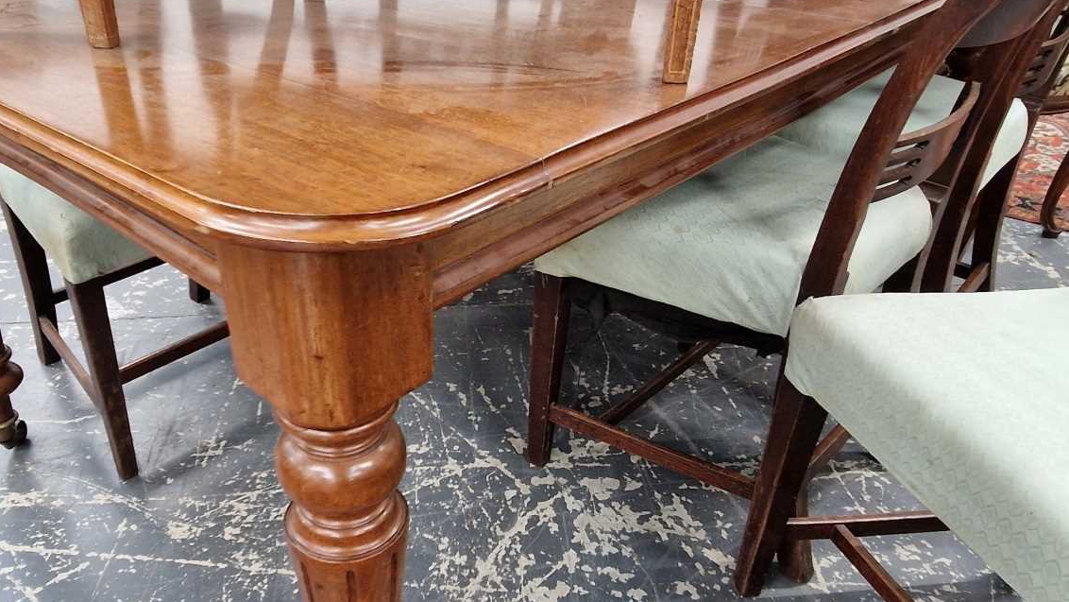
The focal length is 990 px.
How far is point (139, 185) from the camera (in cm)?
87.7
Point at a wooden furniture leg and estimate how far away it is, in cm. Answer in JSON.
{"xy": [340, 462], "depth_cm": 97.8}
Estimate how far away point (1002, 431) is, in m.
1.056
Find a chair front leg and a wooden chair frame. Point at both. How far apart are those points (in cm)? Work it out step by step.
Chair front leg: at (778, 481), depth ≈ 140.7 cm
Wooden chair frame: at (96, 335), depth ≈ 157.3 cm
Offset across the image ≈ 104.8 cm
Depth offset = 157.3 - 140.7 = 16.6 cm
Straight-line distance = √(offset across the image² + depth offset²) = √(104.8² + 16.6²) = 106.1 cm
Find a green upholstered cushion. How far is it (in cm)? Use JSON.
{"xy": [743, 238], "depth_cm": 135.4}
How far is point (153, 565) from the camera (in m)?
1.586
